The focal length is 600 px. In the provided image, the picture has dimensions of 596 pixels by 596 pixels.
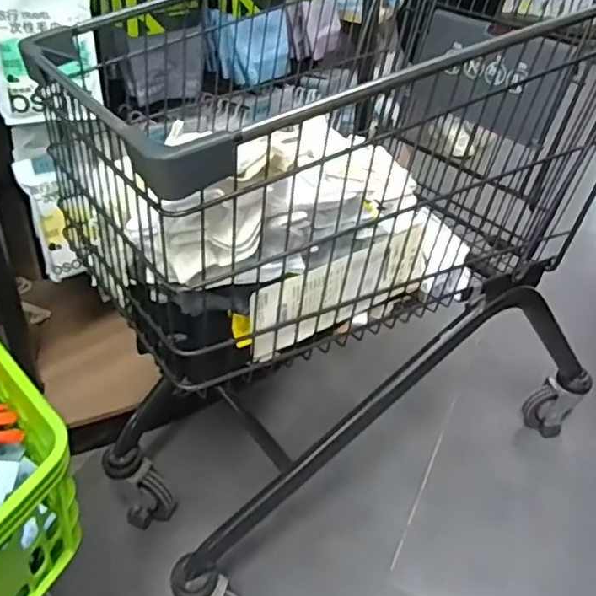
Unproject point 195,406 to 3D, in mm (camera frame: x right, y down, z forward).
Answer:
(-187, 182, 1151)

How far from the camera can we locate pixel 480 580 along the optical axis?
1.038 meters

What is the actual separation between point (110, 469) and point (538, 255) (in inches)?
30.05

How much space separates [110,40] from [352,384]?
0.780 m

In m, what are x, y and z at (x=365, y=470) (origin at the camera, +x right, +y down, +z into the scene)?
(0.131, 0.313, 1.229)

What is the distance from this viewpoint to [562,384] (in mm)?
1238

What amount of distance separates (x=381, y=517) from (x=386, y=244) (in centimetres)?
66.1

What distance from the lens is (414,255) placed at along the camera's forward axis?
0.690 meters

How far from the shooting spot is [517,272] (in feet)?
2.800

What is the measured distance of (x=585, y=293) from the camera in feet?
5.239

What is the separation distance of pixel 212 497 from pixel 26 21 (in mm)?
857

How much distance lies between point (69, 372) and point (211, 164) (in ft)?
2.856

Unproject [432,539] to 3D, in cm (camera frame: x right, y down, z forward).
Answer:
(22.8, 38.9, 110.1)

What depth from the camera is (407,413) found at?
132.4cm

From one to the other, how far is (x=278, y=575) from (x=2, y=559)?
0.639 metres

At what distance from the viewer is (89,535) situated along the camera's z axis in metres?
1.119

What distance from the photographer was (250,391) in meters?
1.244

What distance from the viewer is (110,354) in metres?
1.226
